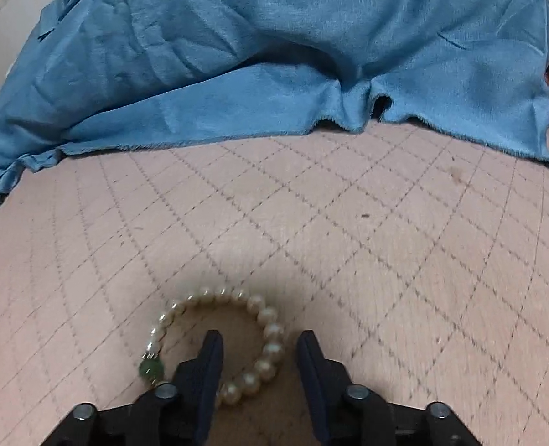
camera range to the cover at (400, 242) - 0.147m.
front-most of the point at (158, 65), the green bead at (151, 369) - The green bead at (151, 369).
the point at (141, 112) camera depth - 0.280m.
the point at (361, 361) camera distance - 0.107m.
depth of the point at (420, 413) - 0.064m.
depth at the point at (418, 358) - 0.103m.
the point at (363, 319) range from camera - 0.121m.
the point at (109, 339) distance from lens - 0.127m.
